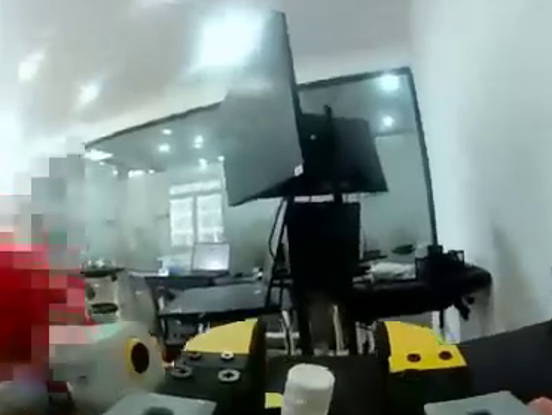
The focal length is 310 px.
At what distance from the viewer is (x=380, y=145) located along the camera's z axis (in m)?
2.470

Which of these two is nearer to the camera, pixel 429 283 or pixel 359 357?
pixel 359 357

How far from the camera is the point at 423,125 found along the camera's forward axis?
2.279m

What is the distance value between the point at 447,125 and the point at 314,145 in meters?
0.911

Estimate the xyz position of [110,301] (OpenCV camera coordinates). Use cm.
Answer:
(-193.0, 110.1, 318.3)

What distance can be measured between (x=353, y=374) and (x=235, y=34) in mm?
2316

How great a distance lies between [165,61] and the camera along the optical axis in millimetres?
2385

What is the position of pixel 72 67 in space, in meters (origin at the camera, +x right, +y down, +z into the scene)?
(-1.919, -1.179, 2.228)

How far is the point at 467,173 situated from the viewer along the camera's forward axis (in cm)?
126.0

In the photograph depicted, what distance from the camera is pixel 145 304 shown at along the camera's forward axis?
10.231ft

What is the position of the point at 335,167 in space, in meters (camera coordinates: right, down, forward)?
(0.218, -0.148, 1.140)

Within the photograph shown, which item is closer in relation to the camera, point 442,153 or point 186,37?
point 442,153

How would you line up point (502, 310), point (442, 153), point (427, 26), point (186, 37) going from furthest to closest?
point (186, 37)
point (442, 153)
point (427, 26)
point (502, 310)

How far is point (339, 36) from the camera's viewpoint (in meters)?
2.137

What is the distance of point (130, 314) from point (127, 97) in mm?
2312

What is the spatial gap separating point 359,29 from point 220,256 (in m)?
2.077

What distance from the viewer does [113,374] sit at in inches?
6.56

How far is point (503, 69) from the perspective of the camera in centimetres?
67.4

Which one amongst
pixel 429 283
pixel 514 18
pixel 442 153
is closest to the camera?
pixel 514 18

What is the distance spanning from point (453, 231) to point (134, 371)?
76.45 inches

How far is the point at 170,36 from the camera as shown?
2.083 m

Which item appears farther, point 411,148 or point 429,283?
point 411,148

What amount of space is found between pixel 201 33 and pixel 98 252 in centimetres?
276.6
